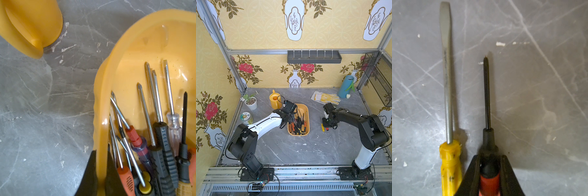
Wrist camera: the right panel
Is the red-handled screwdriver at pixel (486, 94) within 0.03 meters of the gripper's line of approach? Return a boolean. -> false
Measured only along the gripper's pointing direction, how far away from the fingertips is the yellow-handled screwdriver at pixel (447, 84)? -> about 0.7 inches
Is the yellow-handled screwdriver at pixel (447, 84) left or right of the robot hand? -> left
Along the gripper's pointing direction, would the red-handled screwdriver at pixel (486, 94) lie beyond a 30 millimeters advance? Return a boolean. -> false
